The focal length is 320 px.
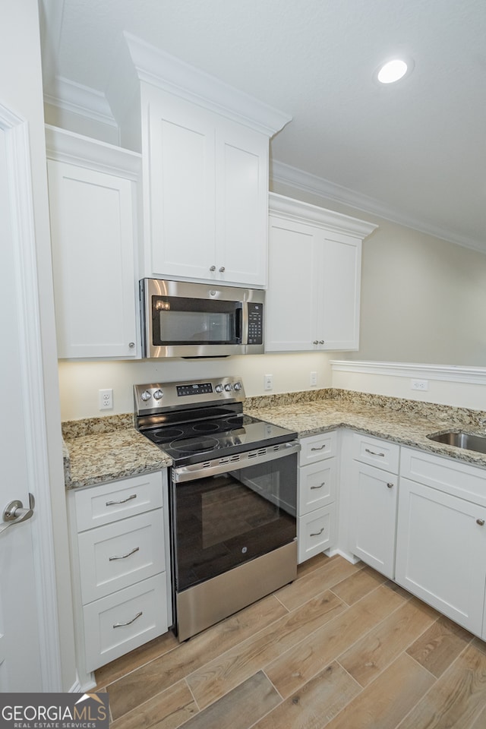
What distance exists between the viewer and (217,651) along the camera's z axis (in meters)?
1.53

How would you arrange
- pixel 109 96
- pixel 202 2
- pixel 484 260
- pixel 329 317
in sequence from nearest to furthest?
pixel 202 2
pixel 109 96
pixel 329 317
pixel 484 260

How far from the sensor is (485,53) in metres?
1.38

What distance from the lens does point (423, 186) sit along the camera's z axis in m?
2.69

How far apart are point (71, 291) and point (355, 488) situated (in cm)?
199

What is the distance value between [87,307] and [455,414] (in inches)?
89.1

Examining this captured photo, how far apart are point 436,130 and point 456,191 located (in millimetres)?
1125

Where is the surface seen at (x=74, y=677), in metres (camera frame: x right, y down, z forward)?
(-0.69, 1.28, 1.31)

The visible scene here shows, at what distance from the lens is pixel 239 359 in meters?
2.32

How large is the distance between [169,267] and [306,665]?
1.98m

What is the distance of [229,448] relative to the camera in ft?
5.24

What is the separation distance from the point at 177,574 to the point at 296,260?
1.94m

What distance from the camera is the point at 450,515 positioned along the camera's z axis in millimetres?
1606

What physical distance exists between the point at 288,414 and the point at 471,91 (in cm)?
203

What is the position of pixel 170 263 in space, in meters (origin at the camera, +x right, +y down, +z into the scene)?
(-0.37, -0.51, 1.62)

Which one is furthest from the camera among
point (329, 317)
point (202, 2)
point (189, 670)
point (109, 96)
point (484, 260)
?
point (484, 260)

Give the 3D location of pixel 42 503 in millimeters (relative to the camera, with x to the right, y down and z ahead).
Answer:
(-702, 486, 1132)

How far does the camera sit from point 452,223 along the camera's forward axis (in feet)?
11.8

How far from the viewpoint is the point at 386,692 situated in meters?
1.35

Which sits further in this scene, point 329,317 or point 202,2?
point 329,317

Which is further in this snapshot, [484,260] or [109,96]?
[484,260]

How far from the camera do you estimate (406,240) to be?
3447 millimetres

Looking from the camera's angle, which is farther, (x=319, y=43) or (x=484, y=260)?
(x=484, y=260)
